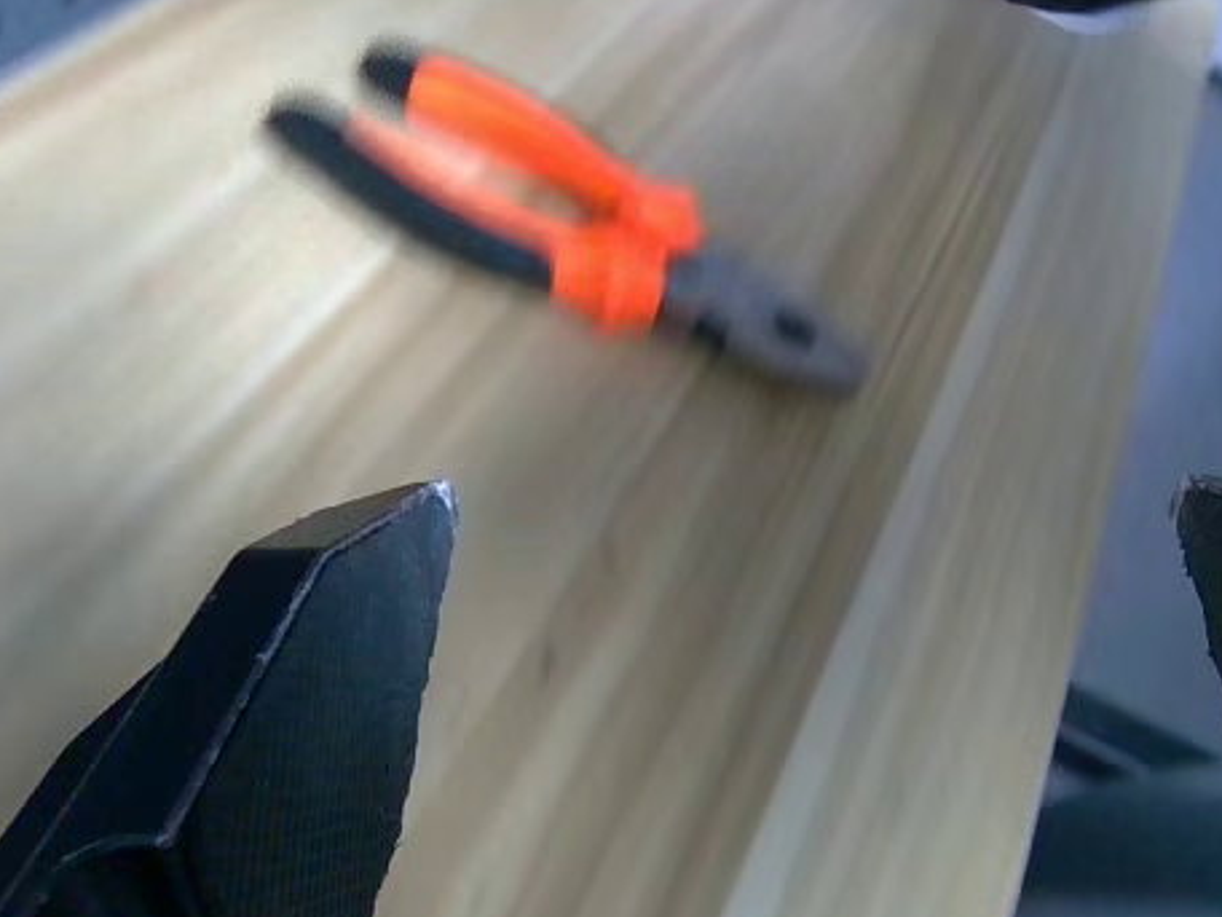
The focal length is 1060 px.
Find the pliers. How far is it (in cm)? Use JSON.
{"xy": [633, 266], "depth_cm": 25.3}
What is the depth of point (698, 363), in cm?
26.9
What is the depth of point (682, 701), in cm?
21.8
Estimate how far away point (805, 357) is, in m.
0.256
